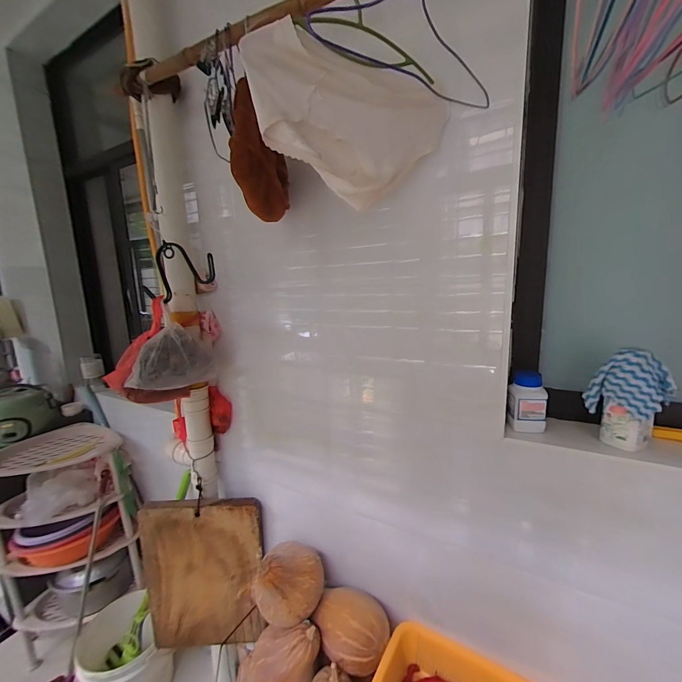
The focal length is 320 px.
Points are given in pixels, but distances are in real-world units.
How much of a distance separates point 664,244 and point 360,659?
1.106m

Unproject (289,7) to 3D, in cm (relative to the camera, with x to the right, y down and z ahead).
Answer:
(-8.4, -54.6, 53.1)

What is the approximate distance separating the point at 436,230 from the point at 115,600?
2501 mm

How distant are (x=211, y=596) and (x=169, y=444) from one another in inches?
20.98

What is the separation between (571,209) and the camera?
2.179ft

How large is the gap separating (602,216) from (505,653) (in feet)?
3.457

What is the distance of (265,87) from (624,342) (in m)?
0.818

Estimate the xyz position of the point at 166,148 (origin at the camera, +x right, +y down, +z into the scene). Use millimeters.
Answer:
(-487, -536, 906)

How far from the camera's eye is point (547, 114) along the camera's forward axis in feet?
2.108

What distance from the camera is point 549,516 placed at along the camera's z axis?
87.1 cm

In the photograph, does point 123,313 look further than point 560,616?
Yes

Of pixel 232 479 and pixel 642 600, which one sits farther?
pixel 232 479

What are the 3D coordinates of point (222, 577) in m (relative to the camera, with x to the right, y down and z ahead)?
(-0.399, 0.799, 1.096)

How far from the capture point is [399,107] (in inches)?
20.85

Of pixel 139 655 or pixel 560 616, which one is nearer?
pixel 560 616

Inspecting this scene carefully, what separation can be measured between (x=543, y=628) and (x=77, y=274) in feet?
6.599

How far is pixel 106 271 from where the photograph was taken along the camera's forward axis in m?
1.527

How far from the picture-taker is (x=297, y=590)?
81.8 cm

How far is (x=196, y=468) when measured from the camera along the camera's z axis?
104.6cm

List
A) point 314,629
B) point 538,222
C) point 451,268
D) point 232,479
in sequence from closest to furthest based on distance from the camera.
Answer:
1. point 538,222
2. point 314,629
3. point 232,479
4. point 451,268

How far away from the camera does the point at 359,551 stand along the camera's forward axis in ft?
3.462

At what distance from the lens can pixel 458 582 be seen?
3.052 feet

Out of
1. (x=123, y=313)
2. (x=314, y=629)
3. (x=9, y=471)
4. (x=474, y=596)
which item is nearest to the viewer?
(x=314, y=629)
